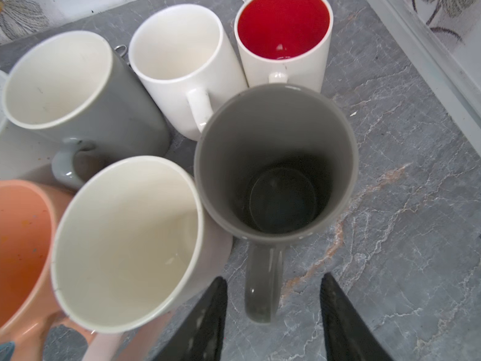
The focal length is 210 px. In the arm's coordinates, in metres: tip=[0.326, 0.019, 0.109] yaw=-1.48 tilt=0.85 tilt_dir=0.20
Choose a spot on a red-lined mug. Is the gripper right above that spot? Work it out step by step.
Red-lined mug: at (284, 25)
Where the gripper would land: (270, 288)
Error right in the image: about 0.011 m
Error up in the image: about 0.213 m
Image right, in the arm's axes = (cos(yaw), sin(yaw)) = (cos(-1.48), sin(-1.48)) = (0.091, -0.996)
Image up, in the arm's axes = (-sin(yaw), cos(yaw)) = (0.996, 0.091)
Move = error right * image right + error up * image up = 0.011 * (0.091, -0.996) + 0.213 * (0.996, 0.091) = (0.213, 0.008) m
Goal = tip + move = (0.326, 0.019) + (0.213, 0.008) = (0.539, 0.027) m
Distance to move = sqrt(0.213^2 + 0.008^2) = 0.213 m
Lined up (within 0.02 m)? 0.213 >= 0.02, so no
